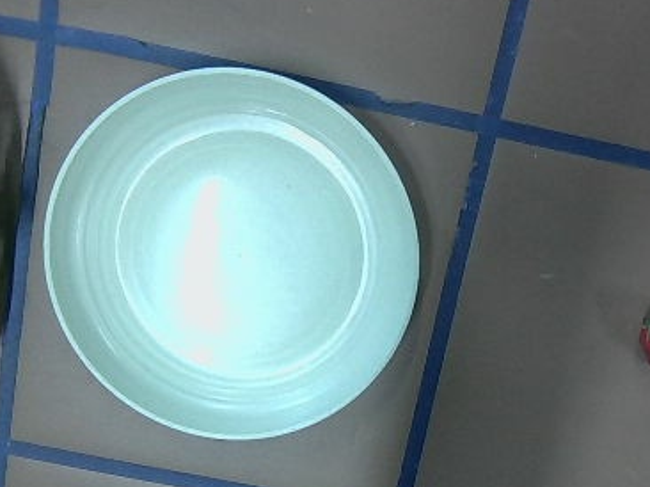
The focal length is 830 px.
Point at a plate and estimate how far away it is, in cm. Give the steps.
Location: (231, 242)
Endpoints: (45, 253), (416, 253)
Apparent size = 416 - 45 = 371 px
Real size ≈ 19.5 cm
Distance = focal length × real size / apparent size = 830 × 19.5 / 371 = 43.6 cm
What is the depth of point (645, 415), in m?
0.48
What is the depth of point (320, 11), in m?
0.43
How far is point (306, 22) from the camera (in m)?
0.43
